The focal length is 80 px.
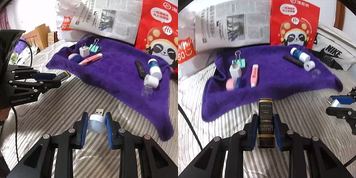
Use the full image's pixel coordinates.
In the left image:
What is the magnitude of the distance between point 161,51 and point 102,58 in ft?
0.696

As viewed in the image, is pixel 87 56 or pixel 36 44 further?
pixel 36 44

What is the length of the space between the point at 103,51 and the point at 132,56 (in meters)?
0.105

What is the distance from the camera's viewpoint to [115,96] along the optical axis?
16.3cm

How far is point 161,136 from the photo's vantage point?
9.6 cm

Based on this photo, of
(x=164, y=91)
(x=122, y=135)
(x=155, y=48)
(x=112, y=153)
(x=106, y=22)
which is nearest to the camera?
(x=122, y=135)

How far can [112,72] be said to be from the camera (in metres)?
0.212

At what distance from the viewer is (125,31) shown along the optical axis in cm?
23.4

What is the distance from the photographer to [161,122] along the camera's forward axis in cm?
10.1

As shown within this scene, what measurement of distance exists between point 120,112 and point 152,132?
8.0 cm

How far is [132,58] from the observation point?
250 millimetres

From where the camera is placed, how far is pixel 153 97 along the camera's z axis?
0.499 feet

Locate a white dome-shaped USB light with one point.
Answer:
(96, 122)

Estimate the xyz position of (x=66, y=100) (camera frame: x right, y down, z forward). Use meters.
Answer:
(-0.050, 0.023, 0.176)

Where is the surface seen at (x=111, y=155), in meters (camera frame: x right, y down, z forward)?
(0.034, 0.108, 0.100)

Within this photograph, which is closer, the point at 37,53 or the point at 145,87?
the point at 145,87

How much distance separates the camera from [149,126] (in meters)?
0.119

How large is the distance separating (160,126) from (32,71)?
286 millimetres
